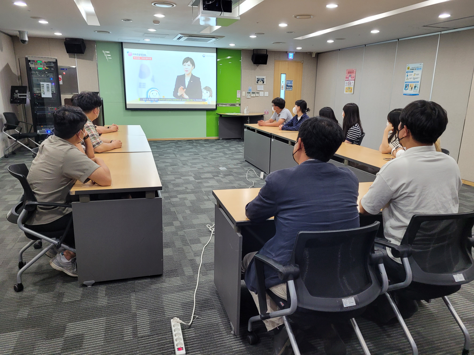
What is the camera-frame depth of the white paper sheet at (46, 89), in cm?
788.9
